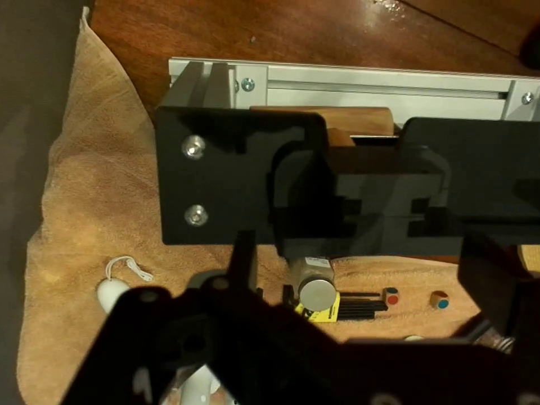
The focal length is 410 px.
- How far into the scene is the spot at pixel (367, 72), counting from the camera? A rough figure will do. Reply in plain English.
- Roughly 0.44 m from the viewpoint.
- Tell me the distance from the camera to the spot at pixel (126, 203). A rough figure will do. Reply in plain English.
- 0.51 m.
- So how much further back is the spot at pixel (82, 126) than the spot at pixel (475, 129), then? A rough figure will do. Reply in plain English.
- 0.22 m.
- How far would I have to move to get from the spot at pixel (126, 203) to the spot at pixel (475, 129) in a straight line? A rough figure will do. Reply in plain English.
- Estimated: 0.40 m.
- How far would I have to move to get from the spot at pixel (367, 72) to the spot at pixel (364, 148) in a straight line? A rough figure will do. Reply in plain English.
- Straight line: 0.25 m.
- How far back from the lens is the spot at pixel (255, 185)? A rough figure will do. Reply in plain English.
- Roughly 0.23 m from the viewpoint.
- The spot at pixel (303, 127) — depth? A rough figure will do. Reply in plain English.
- It's 0.22 m away.
- What's the z-distance of the spot at pixel (364, 148) from the camera? A rough figure will do. Reply in plain English.
- That's 0.22 m.
